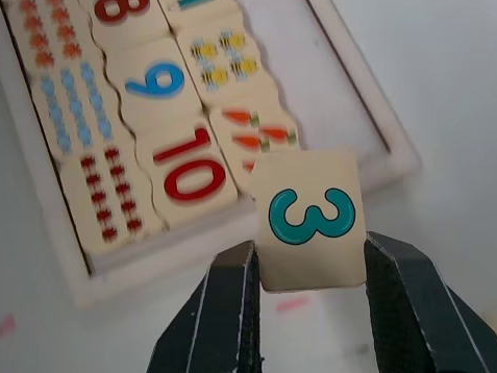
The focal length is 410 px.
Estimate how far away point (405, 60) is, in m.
0.160
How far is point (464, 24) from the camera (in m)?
0.164
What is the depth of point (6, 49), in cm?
15.5
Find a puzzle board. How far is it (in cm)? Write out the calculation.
Location: (317, 89)
Opposite edges: (21, 144), (342, 24)
Apparent size = √((342 − 21)² + (144 − 24)²) = 343 px
Real size ≈ 13.1 cm
Distance = focal length × real size / apparent size = 410 × 13.1 / 343 = 15.7 cm
